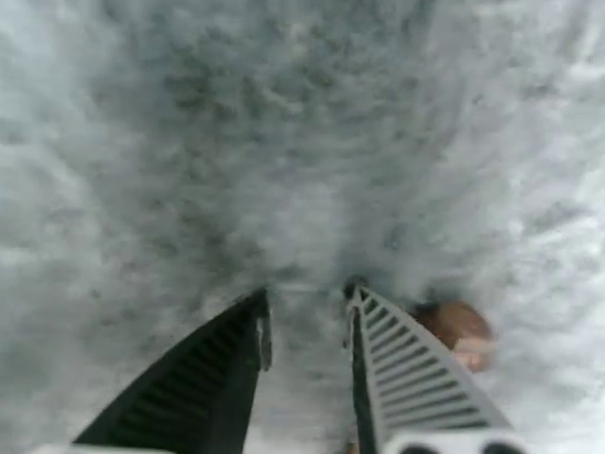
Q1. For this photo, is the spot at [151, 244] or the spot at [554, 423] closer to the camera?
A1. the spot at [151, 244]

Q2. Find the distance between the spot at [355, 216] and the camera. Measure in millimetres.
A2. 110 millimeters

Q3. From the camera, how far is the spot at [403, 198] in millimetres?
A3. 108 millimeters

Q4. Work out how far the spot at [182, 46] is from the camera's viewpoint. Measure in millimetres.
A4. 93 millimeters

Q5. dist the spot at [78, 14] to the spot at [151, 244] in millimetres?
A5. 48 millimeters

